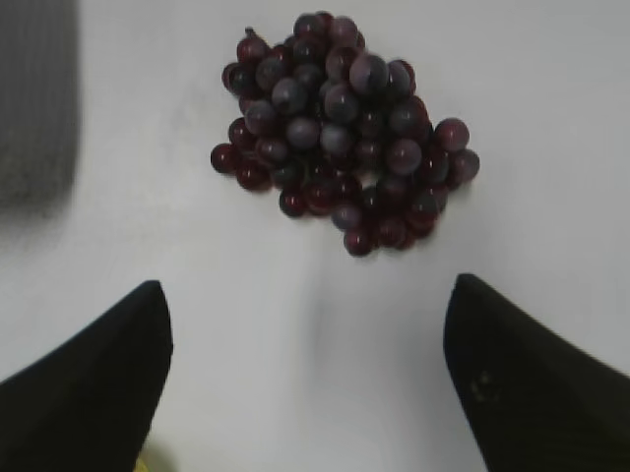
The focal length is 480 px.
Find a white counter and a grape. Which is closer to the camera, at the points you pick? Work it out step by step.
White counter: at (552, 118), depth ≈ 28.3 cm
Grape: at (340, 128), depth ≈ 23.9 cm
Compare the depths: 23.9 < 28.3
Closer: grape
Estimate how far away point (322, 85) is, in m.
0.247
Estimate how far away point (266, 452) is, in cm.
26.6
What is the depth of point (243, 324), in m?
0.269
